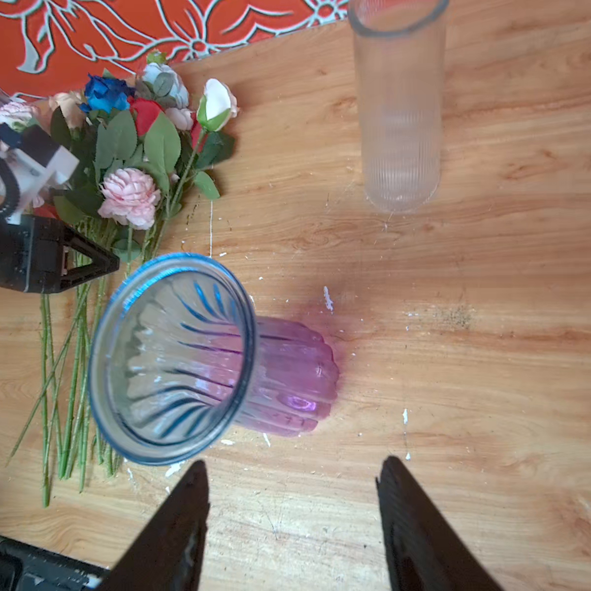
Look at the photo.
- If depth is the z coordinate along the optical axis, pointing away from the lens, is the depth of the pale pink bloom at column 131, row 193 lower than that of the purple vase?
- no
- Which way should the camera pan to bring the pale pink bloom to the centre of the view, left or right?
- left
- Once the picture is rotated 180 degrees, which would have the larger top-origin y pixel value, the pale pink bloom or the purple vase?
- the pale pink bloom
- To drag the pale pink bloom toward the centre of the photo, which way should it be pulled, left or right?
- right
- Holding the gripper still, which way must the purple vase be shifted, left or right as the camera sees it, to end up at the gripper?
- right
